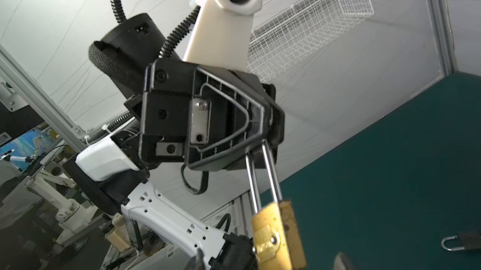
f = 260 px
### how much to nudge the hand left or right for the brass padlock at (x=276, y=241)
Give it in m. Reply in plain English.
Best guess: 0.004m right.

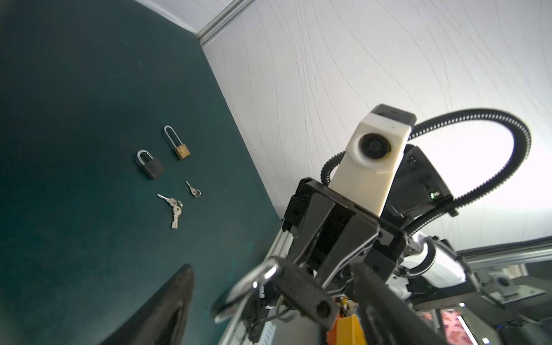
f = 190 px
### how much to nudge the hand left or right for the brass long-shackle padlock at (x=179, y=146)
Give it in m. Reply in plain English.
Best guess: 0.198m left.

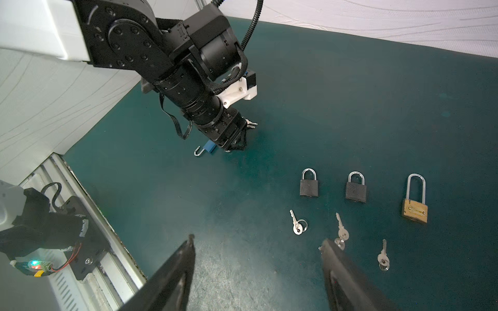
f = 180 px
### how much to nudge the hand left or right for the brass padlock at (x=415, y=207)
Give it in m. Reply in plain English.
Best guess: 0.243m right.

